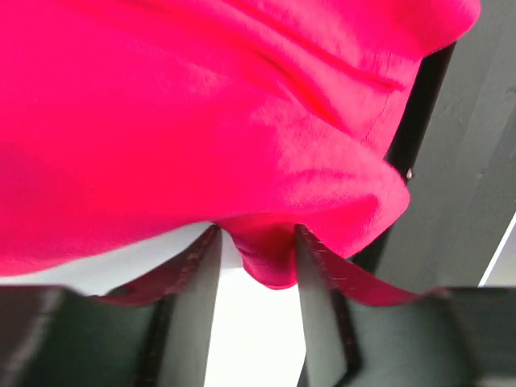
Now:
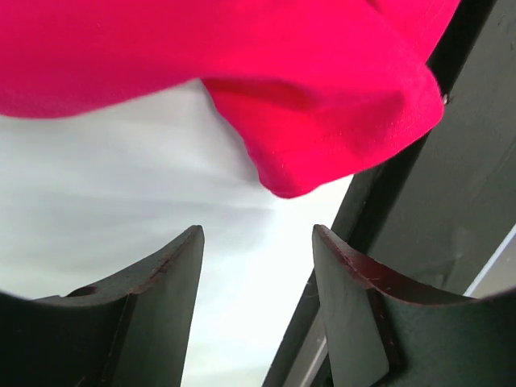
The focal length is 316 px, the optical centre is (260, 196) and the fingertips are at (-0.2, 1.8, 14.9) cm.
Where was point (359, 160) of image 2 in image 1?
[339, 250]
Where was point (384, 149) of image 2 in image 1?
[361, 240]
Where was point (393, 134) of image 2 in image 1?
[369, 227]
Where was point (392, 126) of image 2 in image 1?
[367, 222]
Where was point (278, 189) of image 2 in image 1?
[267, 283]
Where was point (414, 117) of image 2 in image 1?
[385, 210]
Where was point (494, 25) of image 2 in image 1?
[441, 110]
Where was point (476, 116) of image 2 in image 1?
[439, 183]
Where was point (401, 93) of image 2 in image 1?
[373, 195]
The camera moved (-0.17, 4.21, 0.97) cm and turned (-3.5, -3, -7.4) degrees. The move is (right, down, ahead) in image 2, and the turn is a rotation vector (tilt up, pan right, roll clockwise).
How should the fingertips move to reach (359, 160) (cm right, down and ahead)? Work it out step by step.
Same point in image 1: (339, 250)
Lens distortion: small
With the camera's turn undone = (339, 250) rotated by (3.5, 3, 7.4) degrees = (349, 242)
Disparity in y = 242 - 160 = 82 px
Pixels from centre = 242 - 196 = 46 px
Depth = (focal length * move down - pixels from centre * move ahead) / disparity = (316 * 4.21 - 46 * 0.97) / 82 = (1330.36 - 44.62) / 82 = 1285.74 / 82 = 15.7 cm
Right of the camera = (x - centre x) * depth / focal length = (359 - 260) * 15.7 / 316 = 4.9 cm
Down from the camera = (y - centre y) * depth / focal length = (160 - 196) * 15.7 / 316 = -1.8 cm
From the fingertips = (right, down, depth) - fingertips = (4.9, -1.8, 15.7) - (-0.2, 1.8, 14.9) = (5.1, -3.6, 0.8) cm
If I closed now, would that point be between the fingertips? no
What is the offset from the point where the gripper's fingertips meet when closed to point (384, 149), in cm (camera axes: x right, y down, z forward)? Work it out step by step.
Same point in image 1: (361, 240)
Lens distortion: small
With the camera's turn undone = (361, 240) rotated by (3.5, 3, 7.4) degrees = (373, 235)
Disparity in y = 235 - 149 = 86 px
Pixels from centre = 235 - 196 = 39 px
Depth = (focal length * move down - pixels from centre * move ahead) / disparity = (316 * 4.21 - 39 * 0.97) / 86 = (1330.36 - 37.83) / 86 = 1292.53 / 86 = 15.0 cm
Right of the camera = (x - centre x) * depth / focal length = (384 - 260) * 15.0 / 316 = 5.9 cm
Down from the camera = (y - centre y) * depth / focal length = (149 - 196) * 15.0 / 316 = -2.2 cm
From the fingertips = (right, down, depth) - fingertips = (5.9, -2.2, 15.0) - (-0.2, 1.8, 14.9) = (6.1, -4.0, 0.1) cm
If I closed now, would that point be between the fingertips? no
